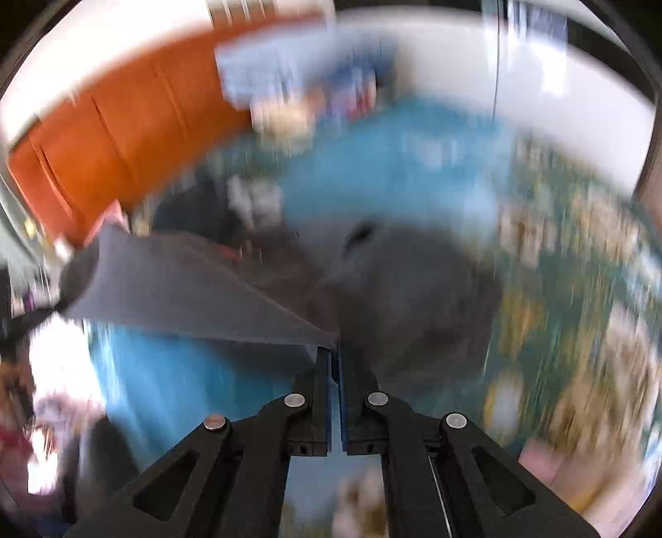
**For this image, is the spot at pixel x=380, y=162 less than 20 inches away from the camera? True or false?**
False.

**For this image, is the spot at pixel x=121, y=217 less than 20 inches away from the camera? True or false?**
False.

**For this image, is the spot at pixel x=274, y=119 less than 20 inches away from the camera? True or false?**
False.

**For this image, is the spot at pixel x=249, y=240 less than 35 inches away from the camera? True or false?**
True.

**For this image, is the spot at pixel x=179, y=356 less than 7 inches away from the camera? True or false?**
False.

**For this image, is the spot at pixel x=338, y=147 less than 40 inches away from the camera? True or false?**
True.

